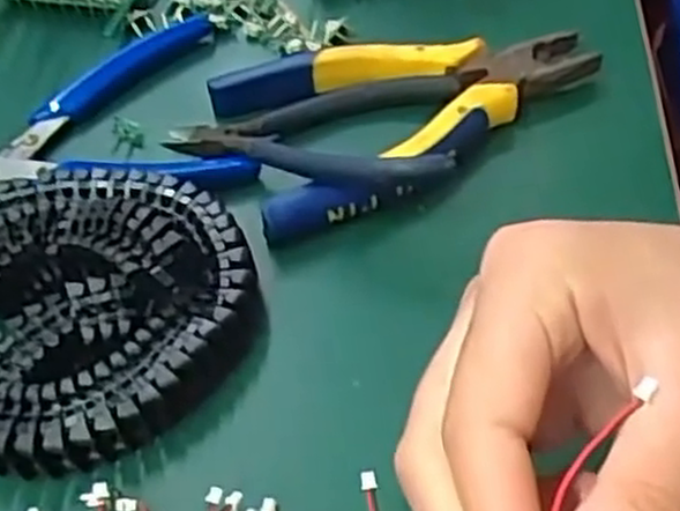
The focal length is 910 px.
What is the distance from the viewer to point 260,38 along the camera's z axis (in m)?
0.413

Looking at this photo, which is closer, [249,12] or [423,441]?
[423,441]

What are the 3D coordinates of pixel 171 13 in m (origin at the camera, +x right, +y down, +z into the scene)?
(-0.078, -0.112, 0.422)

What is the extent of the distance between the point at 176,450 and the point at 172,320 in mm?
41

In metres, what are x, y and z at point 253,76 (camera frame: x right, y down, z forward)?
(-0.035, -0.073, 0.373)

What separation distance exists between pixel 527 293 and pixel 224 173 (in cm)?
18.3

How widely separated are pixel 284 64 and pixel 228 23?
5.7cm

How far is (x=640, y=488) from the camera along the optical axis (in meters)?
0.173

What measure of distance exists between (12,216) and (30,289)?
31 mm

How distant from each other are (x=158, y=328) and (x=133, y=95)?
143 millimetres

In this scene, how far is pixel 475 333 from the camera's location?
0.641 ft

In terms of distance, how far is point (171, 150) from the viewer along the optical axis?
362 millimetres

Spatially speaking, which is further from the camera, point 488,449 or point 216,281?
point 216,281

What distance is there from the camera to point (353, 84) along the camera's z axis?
375mm

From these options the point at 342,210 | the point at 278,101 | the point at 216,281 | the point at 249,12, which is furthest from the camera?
the point at 249,12

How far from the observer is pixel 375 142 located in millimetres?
378

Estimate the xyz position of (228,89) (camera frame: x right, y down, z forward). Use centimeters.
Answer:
(-4.6, -6.8, 37.3)

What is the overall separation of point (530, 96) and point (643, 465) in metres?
0.224

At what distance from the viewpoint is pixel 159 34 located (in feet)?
1.324

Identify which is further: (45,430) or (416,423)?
(45,430)

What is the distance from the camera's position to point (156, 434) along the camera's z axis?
0.945 ft

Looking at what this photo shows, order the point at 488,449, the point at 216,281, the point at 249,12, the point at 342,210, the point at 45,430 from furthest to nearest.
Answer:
the point at 249,12, the point at 342,210, the point at 216,281, the point at 45,430, the point at 488,449

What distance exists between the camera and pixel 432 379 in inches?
8.18
